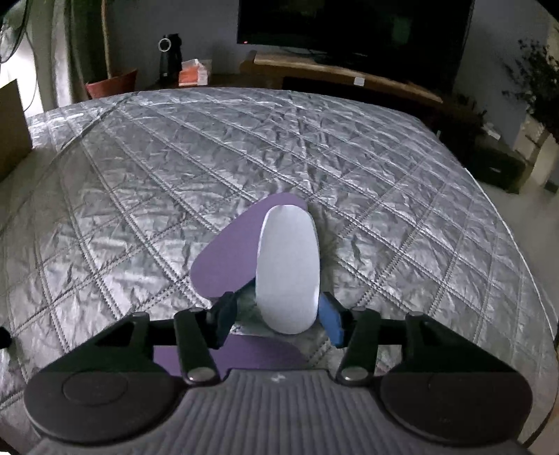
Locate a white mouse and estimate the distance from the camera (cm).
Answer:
[288, 269], 15.5 cm

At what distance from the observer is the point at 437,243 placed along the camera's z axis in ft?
0.714

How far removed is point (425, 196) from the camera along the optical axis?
27.0 cm

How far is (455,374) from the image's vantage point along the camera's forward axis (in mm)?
47

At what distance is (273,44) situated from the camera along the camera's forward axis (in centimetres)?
82.1

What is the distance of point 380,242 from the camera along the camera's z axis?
0.209 m

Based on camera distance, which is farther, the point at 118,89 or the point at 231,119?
the point at 118,89

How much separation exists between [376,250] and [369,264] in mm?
17

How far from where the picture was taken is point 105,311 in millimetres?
142

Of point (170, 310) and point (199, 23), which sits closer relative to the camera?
point (170, 310)

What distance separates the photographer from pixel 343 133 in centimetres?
35.7

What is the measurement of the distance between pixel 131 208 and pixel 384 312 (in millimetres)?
227

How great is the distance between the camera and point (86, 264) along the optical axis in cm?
16.5

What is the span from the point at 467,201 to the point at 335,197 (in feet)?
0.670

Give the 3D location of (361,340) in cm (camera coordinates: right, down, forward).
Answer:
(2.6, 3.1, 7.3)

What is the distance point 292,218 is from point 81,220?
0.196 metres

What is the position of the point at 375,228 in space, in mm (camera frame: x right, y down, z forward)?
(87, -9, 221)
